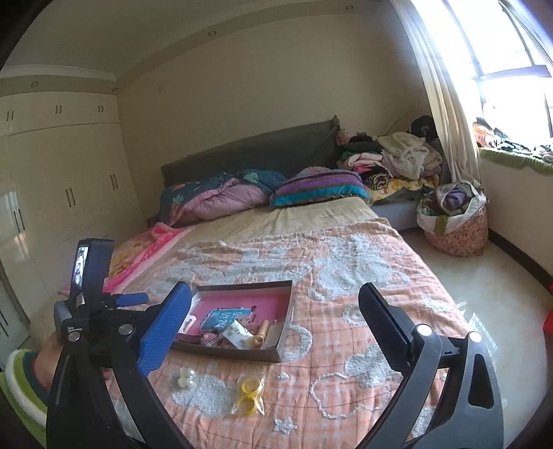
For the spot at <262, 191> versus the spot at <136, 151>, closer to the camera is the spot at <262, 191>.
The direct distance between the spot at <410, 255> and the spot at <249, 350> works out to 50.3 centimetres.
The spot at <329, 397> lies at roughly 23.9 centimetres from the camera.
